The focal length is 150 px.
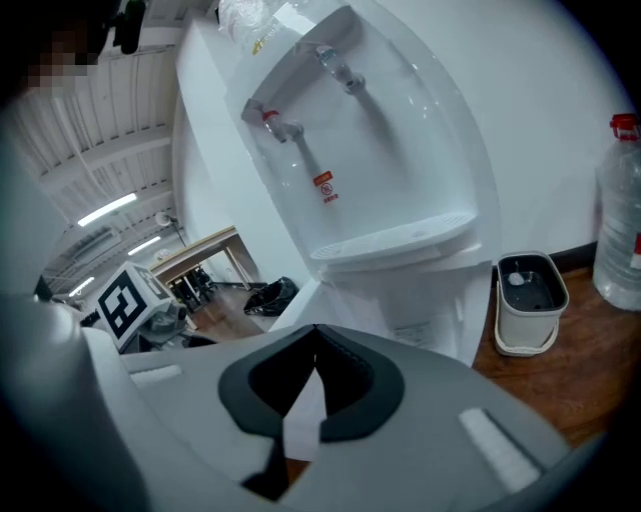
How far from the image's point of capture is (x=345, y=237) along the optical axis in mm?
235

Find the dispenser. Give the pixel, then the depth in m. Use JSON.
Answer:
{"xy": [371, 151], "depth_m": 0.159}

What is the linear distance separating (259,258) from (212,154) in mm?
623

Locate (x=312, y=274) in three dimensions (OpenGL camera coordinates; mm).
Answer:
(-13, -43, -279)

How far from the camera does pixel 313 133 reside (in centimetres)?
18.2

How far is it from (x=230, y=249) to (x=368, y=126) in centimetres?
181.0

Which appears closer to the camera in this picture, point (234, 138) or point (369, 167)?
point (369, 167)

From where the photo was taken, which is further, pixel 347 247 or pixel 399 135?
pixel 347 247

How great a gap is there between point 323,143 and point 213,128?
764 millimetres

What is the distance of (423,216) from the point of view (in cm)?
15.8

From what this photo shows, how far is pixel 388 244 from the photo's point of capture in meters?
0.165

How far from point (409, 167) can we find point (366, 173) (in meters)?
0.054

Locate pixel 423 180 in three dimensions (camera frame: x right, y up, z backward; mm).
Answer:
(115, 80, -140)

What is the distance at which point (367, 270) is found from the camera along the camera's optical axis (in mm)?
203

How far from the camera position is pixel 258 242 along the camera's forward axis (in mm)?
683

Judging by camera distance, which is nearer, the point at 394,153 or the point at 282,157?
the point at 394,153

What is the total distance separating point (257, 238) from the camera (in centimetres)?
67.2

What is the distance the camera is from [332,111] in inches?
6.06
